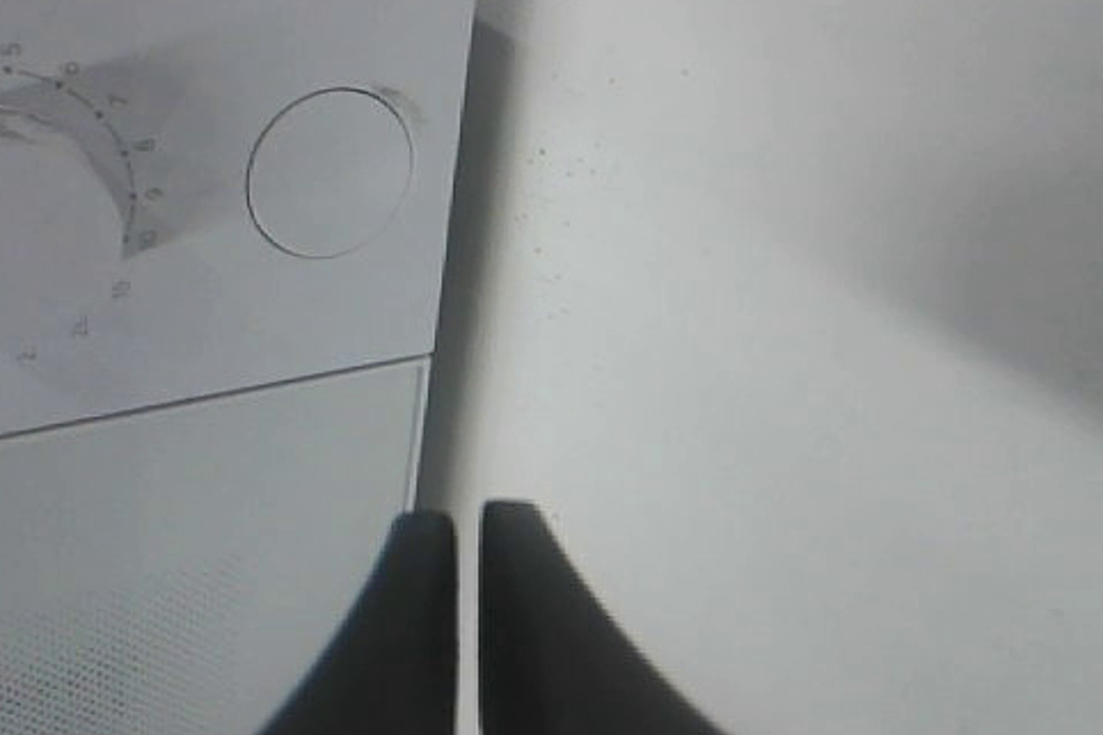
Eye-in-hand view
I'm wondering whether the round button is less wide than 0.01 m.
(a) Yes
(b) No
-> (b) No
